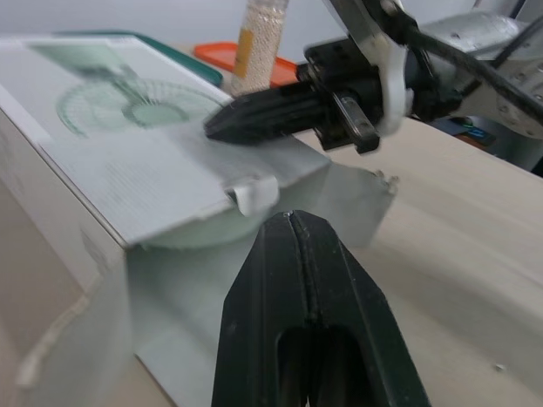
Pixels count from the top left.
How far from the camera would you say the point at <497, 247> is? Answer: Approximately 381 mm.
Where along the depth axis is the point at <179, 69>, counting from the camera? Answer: Depth: 292 mm.
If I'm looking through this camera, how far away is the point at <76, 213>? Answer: The depth is 161 mm.
